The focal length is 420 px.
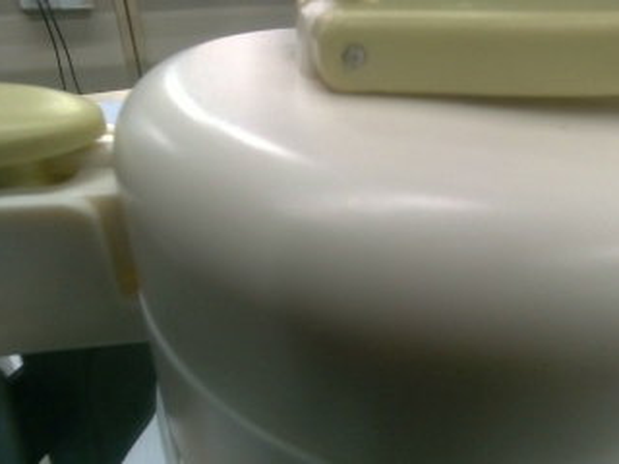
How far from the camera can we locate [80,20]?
120.3cm

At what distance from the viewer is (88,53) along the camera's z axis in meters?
1.257

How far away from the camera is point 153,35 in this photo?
134.7 cm

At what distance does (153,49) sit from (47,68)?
12.15 inches

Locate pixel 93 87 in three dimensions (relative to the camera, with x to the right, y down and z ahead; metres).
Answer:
(-0.653, -0.439, 1.313)

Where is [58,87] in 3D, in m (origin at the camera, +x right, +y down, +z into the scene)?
(-0.720, -0.417, 1.253)

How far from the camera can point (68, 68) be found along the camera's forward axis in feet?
4.062

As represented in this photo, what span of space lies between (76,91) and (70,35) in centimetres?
15.6

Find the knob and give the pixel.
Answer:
(14, 126)

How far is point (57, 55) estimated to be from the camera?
1.207 m

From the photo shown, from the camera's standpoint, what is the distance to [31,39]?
1.158m

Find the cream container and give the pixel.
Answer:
[434,261]

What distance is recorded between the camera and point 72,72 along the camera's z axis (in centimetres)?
125.3

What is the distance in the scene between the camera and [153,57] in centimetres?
138.0
